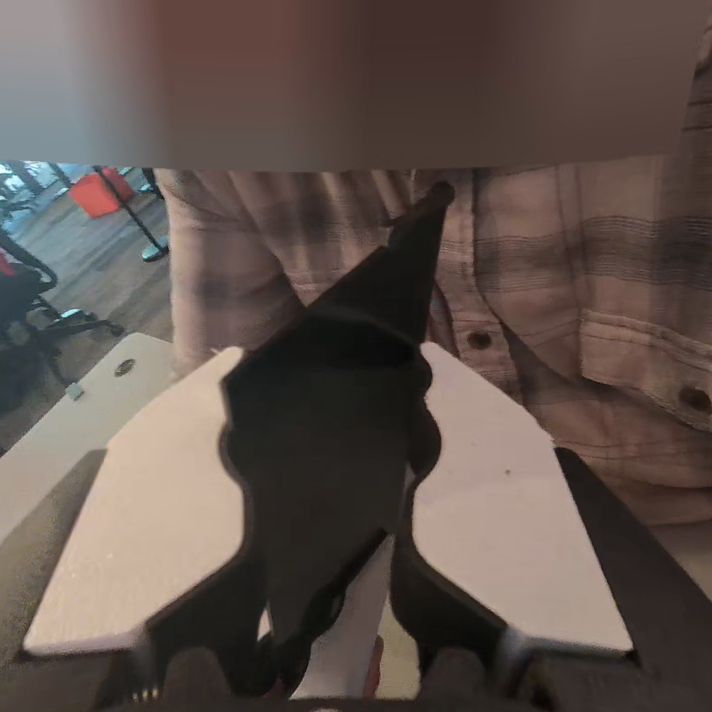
Which is closer to the camera if you compare the plaid shirt near (702,312) and pixel (441,582)?
=> Pixel (441,582)
Which is closer to the camera if you compare pixel (183,395) and pixel (391,652)?
=> Pixel (183,395)
Which is closer to the camera if you compare pixel (27,635) and pixel (360,217)?
=> Pixel (27,635)
Between pixel (702,645) and the plaid shirt near (702,312), how far is it? Answer in cm.
=> 17.2 cm
Estimate how far from the lens pixel (245,506) is. Answer in cm.
=> 7.7 cm
Estimate the camera's range to pixel (702,645). Answer in cm.
=> 6.1 cm
What is the distance between pixel (183,395) and pixel (360,217), measured point to point? Answer in cm.
=> 20.2 cm
distance from pixel (391,652) to pixel (245,506)? Answer in cm.
=> 28.9 cm
